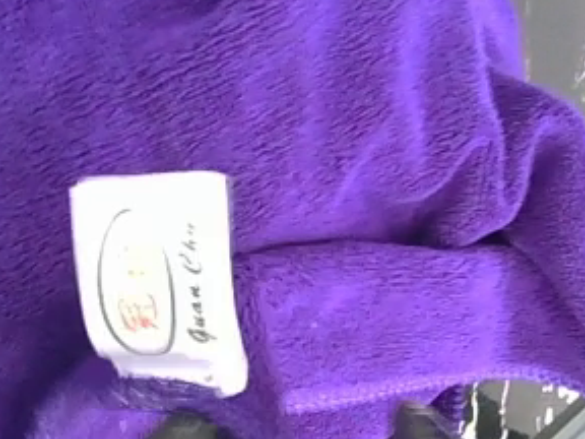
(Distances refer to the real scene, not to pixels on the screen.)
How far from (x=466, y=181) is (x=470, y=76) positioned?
2.5 cm

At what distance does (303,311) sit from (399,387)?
0.04 m

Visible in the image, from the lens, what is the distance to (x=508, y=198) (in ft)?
0.67

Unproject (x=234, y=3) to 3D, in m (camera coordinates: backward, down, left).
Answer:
(-0.152, -0.039, 0.011)

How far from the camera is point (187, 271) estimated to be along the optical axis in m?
0.13

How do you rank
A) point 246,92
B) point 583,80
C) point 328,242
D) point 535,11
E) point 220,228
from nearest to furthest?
1. point 220,228
2. point 246,92
3. point 328,242
4. point 535,11
5. point 583,80

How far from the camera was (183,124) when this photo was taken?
0.472 feet

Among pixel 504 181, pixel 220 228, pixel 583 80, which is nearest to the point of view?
pixel 220 228

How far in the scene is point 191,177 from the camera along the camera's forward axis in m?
0.12

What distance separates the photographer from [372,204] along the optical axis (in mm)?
182

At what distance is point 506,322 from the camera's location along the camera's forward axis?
0.703ft

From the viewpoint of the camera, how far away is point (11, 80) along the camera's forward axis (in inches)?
5.31

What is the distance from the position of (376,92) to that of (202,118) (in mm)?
45

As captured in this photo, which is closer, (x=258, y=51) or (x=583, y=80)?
(x=258, y=51)

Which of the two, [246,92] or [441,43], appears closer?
[246,92]

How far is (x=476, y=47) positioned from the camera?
0.20m

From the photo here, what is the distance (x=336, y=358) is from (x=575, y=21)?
22.4 centimetres

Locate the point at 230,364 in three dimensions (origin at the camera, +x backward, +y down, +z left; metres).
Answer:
(-0.128, 0.024, 0.010)

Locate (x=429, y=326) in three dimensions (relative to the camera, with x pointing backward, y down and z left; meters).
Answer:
(-0.196, 0.027, -0.034)

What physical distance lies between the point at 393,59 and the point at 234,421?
0.09 metres

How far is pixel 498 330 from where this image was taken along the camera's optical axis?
21.2cm

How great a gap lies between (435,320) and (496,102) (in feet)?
0.19

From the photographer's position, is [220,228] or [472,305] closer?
[220,228]
